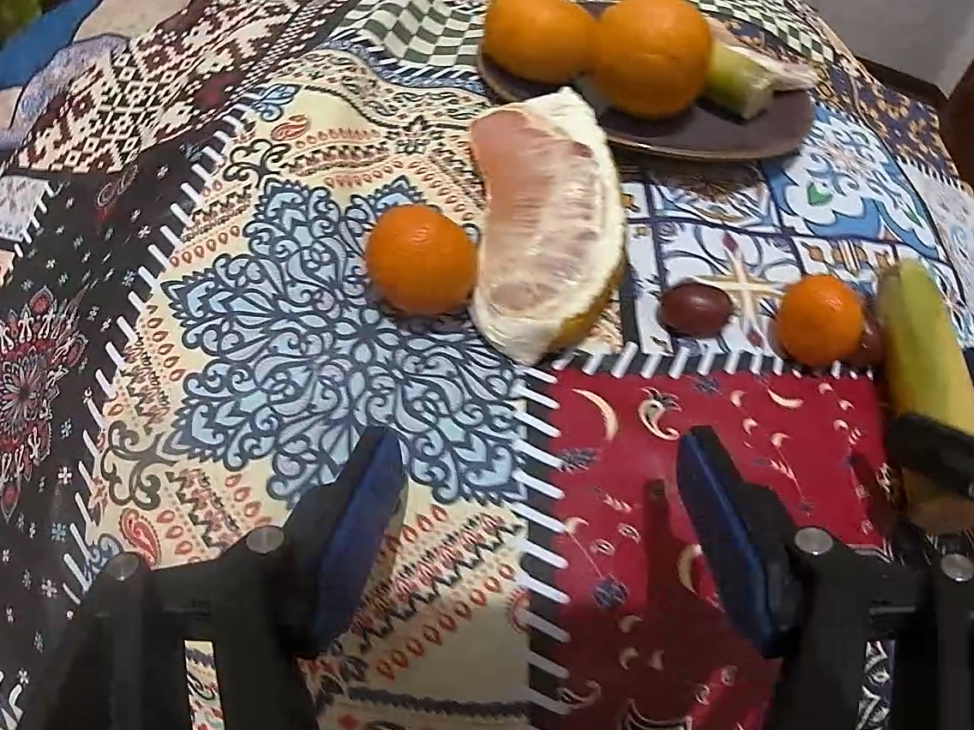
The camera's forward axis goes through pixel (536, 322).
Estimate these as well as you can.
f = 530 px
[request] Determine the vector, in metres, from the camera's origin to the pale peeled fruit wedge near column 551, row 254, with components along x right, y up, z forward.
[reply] (0.003, 0.016, 0.174)
